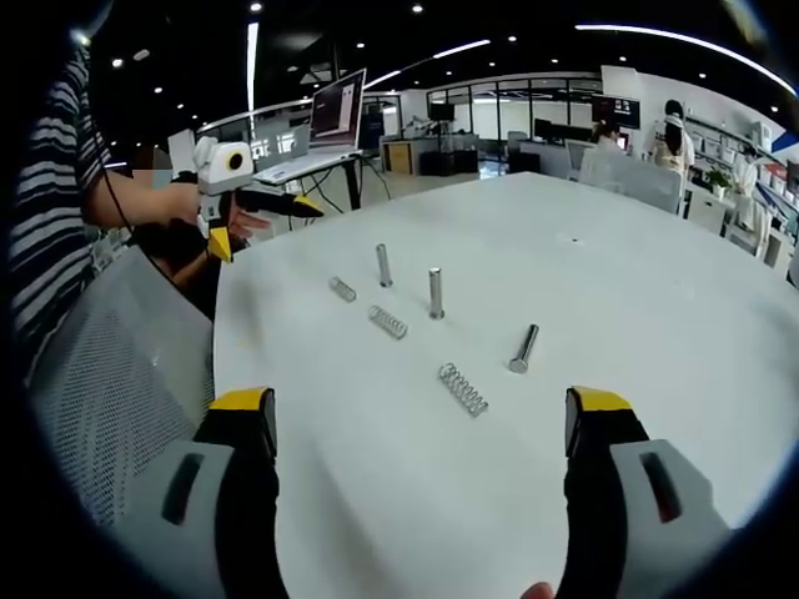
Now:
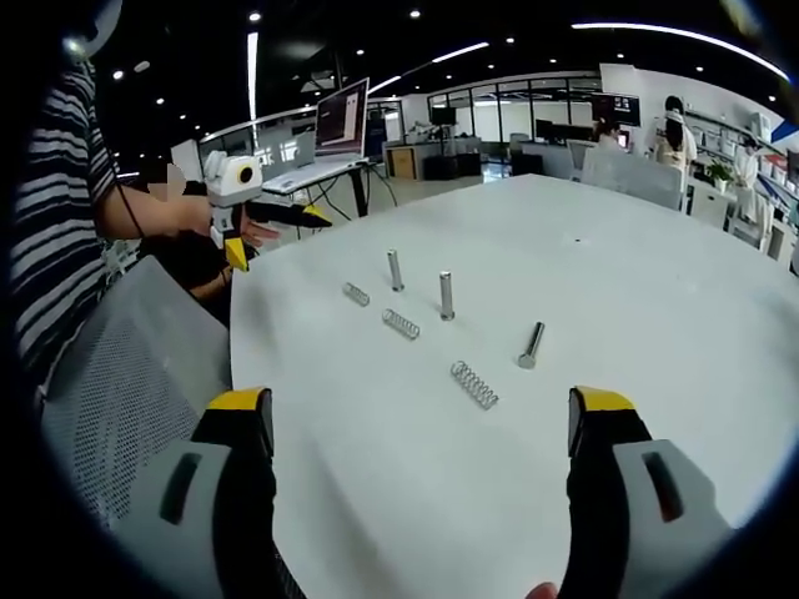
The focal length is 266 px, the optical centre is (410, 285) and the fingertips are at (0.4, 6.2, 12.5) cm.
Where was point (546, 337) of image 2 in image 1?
[539, 340]
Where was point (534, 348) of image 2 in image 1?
[527, 351]
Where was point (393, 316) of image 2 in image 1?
[380, 313]
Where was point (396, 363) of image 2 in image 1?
[381, 363]
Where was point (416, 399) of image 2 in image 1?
[401, 403]
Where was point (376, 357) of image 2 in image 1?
[361, 356]
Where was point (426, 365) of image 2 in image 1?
[413, 365]
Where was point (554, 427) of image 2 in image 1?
[549, 431]
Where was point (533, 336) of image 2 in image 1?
[526, 339]
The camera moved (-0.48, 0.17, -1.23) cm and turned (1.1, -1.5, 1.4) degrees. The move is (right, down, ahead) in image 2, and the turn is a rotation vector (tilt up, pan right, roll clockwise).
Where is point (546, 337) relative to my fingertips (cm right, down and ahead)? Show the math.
Match in image 1: (539, 340)
Lens distortion: too large to triangulate
Estimated depth ≈ 26.8 cm
Right of the camera ≈ 15.3 cm
Down from the camera ≈ 5.9 cm
Offset = (right, down, depth) - fingertips = (15.3, 5.9, 26.8) - (0.4, 6.2, 12.5) = (14.9, -0.3, 14.3) cm
Between the fingers? no
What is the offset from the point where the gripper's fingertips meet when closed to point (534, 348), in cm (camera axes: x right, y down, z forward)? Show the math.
Match in image 1: (527, 351)
Lens distortion: small
Corrected for the turn = (527, 351) rotated by (-1.1, 1.5, -1.4) degrees = (538, 354)
Shift in y = 354 - 348 = 6 px, too small to triangulate
Estimated depth ≈ 24.9 cm
Right of the camera ≈ 12.9 cm
Down from the camera ≈ 6.6 cm
Offset = (right, down, depth) - fingertips = (12.9, 6.6, 24.9) - (0.4, 6.2, 12.5) = (12.5, 0.4, 12.4) cm
Between the fingers? no
